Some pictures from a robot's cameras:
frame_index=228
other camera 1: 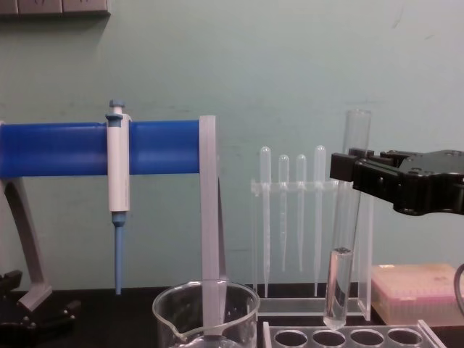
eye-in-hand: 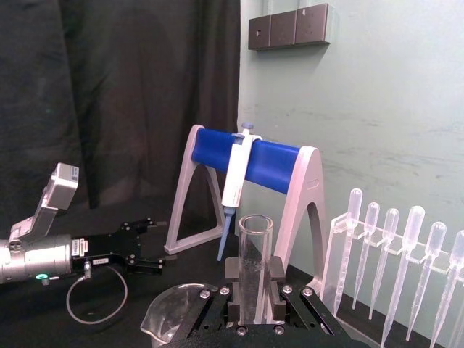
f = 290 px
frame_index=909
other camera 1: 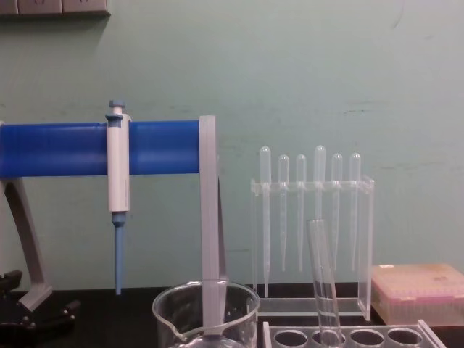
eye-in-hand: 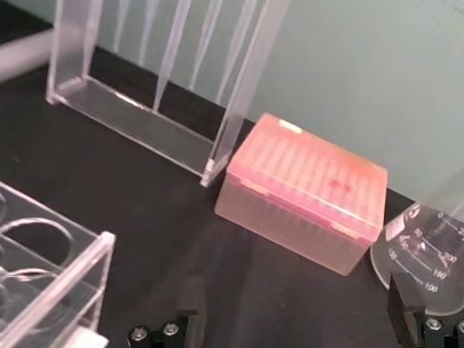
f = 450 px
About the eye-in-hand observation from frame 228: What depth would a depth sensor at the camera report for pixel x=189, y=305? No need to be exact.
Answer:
about 348 millimeters
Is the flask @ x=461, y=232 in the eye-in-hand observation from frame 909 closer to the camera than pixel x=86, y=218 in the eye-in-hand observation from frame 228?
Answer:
yes
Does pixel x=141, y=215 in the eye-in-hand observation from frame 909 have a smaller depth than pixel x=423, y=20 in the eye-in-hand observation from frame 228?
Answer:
yes
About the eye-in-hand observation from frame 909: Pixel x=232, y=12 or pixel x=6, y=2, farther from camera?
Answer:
pixel x=232, y=12
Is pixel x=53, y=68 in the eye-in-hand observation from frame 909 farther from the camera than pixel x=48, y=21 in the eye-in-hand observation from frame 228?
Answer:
no
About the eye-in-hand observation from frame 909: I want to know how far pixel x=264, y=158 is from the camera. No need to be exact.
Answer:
about 323 millimeters
